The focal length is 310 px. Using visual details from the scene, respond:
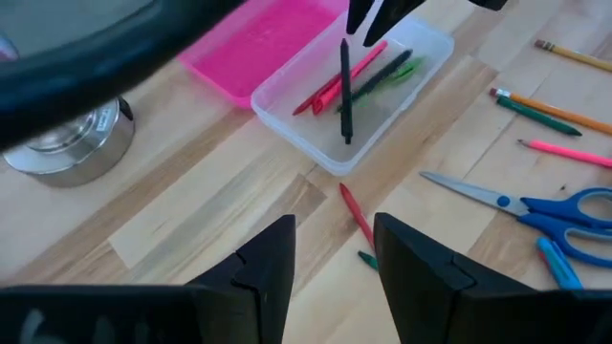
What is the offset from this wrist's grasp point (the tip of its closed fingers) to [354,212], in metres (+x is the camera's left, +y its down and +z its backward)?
(-0.035, 0.017, -0.192)

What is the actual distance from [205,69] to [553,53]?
17.12 inches

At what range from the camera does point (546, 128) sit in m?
0.33

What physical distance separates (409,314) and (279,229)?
0.134 ft

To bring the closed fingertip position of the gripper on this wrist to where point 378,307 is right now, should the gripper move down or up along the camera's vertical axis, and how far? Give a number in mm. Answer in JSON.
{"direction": "down", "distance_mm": 95}

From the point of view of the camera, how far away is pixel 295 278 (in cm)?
28.1

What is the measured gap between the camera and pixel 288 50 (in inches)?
15.73

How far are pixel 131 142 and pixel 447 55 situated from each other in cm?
37.4

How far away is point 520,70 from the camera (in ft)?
1.21

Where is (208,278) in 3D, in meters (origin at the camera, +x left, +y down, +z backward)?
(0.020, 0.021, -0.063)

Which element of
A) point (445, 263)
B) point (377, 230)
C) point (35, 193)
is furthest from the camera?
point (35, 193)

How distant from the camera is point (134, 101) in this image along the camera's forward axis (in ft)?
1.25

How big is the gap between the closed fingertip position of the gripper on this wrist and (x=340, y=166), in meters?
0.18

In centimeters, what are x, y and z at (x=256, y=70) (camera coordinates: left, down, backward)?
(6.5, -13.2, -38.8)

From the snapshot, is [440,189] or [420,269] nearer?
[420,269]

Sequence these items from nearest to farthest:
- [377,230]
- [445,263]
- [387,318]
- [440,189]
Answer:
[445,263], [377,230], [387,318], [440,189]

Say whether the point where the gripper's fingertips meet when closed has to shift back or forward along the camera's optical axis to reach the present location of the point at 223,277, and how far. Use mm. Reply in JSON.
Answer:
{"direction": "back", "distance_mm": 47}

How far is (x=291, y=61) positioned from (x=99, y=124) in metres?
0.22

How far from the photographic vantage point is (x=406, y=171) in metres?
0.32

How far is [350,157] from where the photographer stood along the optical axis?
326mm

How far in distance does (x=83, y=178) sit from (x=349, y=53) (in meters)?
0.34

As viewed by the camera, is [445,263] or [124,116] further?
[124,116]

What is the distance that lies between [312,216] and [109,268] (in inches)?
7.92

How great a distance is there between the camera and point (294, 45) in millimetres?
403

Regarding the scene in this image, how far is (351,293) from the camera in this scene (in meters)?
0.27

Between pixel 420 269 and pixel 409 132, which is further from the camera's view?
pixel 409 132

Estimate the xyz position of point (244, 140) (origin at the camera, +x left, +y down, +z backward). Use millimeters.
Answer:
(72, -38, -348)
